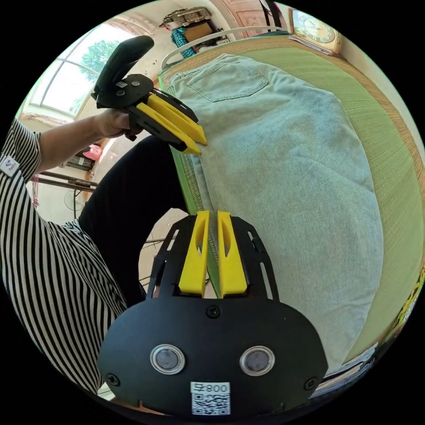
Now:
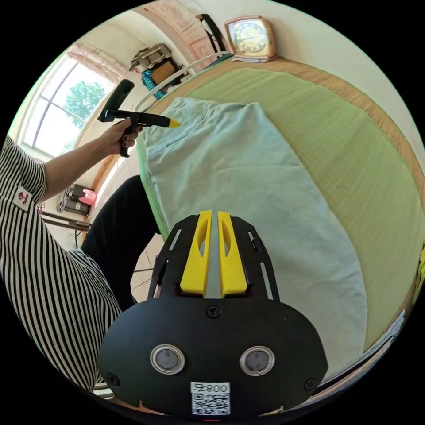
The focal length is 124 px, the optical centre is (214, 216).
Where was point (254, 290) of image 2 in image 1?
on the gripper
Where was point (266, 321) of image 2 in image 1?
on the gripper
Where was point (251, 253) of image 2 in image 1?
on the gripper
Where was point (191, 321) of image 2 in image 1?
on the gripper
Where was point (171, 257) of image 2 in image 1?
on the gripper
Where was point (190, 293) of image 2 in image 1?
on the gripper
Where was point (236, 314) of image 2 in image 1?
on the gripper
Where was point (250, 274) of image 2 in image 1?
on the gripper
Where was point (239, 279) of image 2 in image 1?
on the gripper
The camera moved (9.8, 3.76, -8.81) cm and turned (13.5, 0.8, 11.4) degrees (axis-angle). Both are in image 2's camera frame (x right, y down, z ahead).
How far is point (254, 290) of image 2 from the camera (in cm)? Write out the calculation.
Match in image 1: it moves with the camera, so can't triangulate
Depth ≈ 5.8 cm
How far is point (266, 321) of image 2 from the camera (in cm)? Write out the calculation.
Match in image 1: it moves with the camera, so can't triangulate
Depth ≈ 3.9 cm
